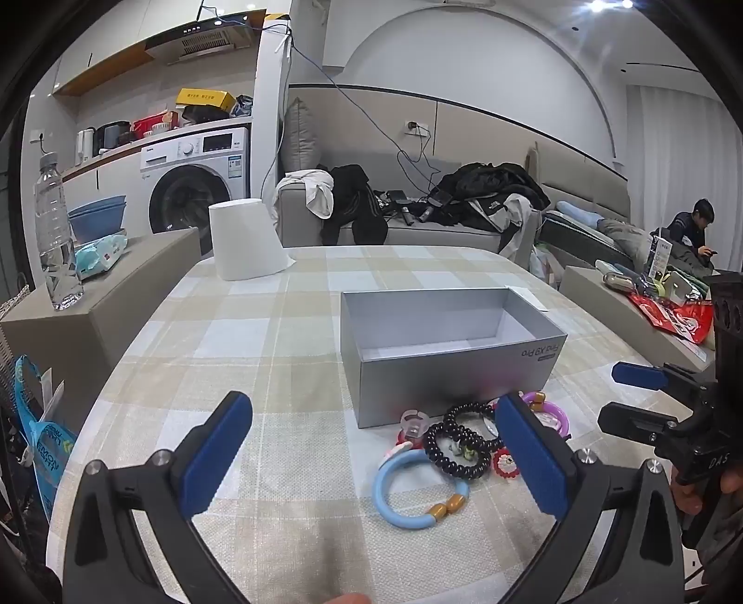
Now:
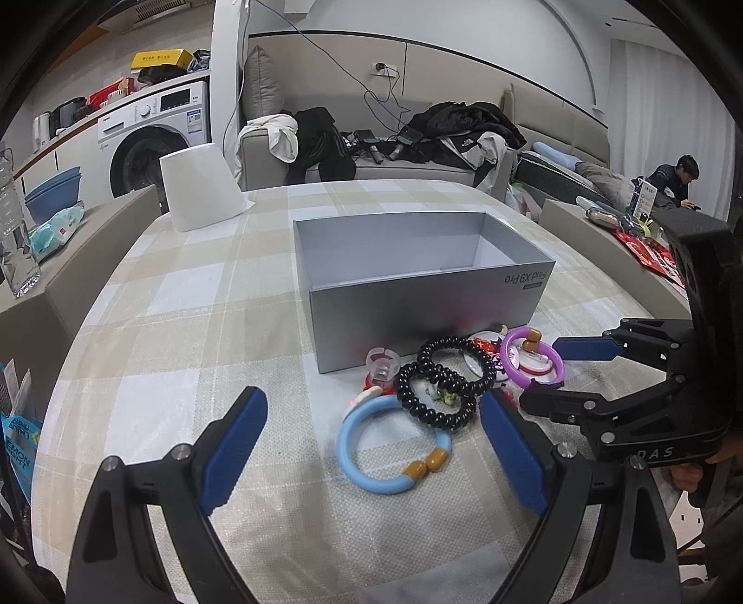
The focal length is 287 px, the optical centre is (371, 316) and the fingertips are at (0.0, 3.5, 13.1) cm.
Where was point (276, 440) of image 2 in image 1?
[319, 480]
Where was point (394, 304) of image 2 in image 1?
[427, 375]
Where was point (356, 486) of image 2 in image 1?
[386, 522]
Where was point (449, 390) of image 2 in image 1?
[469, 446]
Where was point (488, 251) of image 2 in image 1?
[509, 324]
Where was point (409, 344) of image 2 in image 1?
[438, 408]
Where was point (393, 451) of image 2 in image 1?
[419, 495]
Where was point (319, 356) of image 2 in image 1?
[359, 413]
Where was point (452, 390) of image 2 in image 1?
[472, 447]
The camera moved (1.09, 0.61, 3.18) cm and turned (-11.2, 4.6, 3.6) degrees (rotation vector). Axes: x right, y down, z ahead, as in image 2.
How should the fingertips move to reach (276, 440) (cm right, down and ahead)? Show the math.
Same point in image 1: (319, 480)
Lens distortion: too large to triangulate
Depth ~ 13.8 cm
Right of the camera ~ -5.1 cm
Down from the camera ~ 6.6 cm
From the fingertips = (right, down, depth) - fingertips = (-5.1, 6.6, 13.8) - (0.0, 3.5, 13.1) = (-5.1, 3.1, 0.7) cm
Between the fingers? no
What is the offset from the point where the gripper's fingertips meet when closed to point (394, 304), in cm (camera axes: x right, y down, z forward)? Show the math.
Same point in image 1: (427, 375)
Lens distortion: too large to triangulate
Depth ~ 15.7 cm
Right of the camera = (x - centre x) * depth / focal length = (394 - 371) * 15.7 / 287 = 1.3 cm
Down from the camera = (y - centre y) * depth / focal length = (304 - 316) * 15.7 / 287 = -0.7 cm
From the fingertips = (right, down, depth) - fingertips = (1.3, -0.7, 15.7) - (0.0, 3.5, 13.1) = (1.3, -4.2, 2.6) cm
Between the fingers? no
